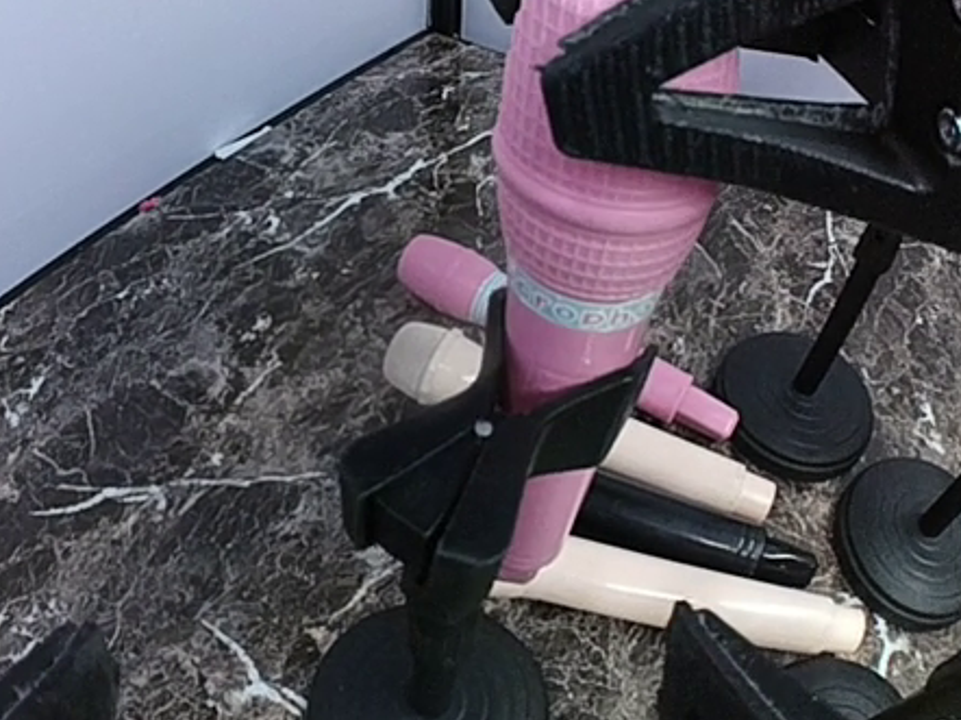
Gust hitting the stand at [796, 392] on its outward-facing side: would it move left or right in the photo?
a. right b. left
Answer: b.
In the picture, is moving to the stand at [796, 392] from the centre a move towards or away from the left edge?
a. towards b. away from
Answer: b.
